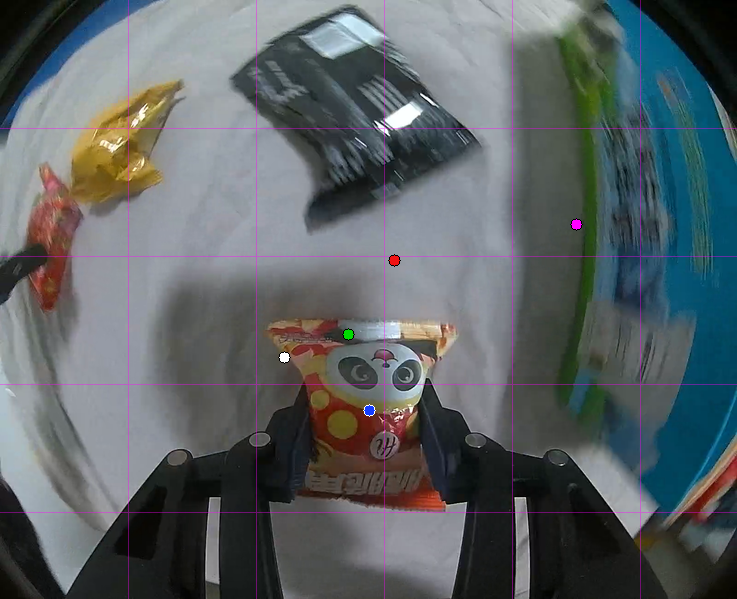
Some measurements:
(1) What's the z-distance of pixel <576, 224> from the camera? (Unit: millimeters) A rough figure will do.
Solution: around 128 millimetres
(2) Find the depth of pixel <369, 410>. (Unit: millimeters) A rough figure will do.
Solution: around 86 millimetres
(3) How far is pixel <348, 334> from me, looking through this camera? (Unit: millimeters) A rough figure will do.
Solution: around 120 millimetres
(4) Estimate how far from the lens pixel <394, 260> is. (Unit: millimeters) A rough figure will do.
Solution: around 138 millimetres
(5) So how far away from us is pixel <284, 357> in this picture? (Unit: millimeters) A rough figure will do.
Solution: around 150 millimetres
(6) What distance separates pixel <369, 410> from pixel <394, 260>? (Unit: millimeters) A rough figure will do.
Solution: around 78 millimetres
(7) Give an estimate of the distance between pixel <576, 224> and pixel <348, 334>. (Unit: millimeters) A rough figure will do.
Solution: around 146 millimetres
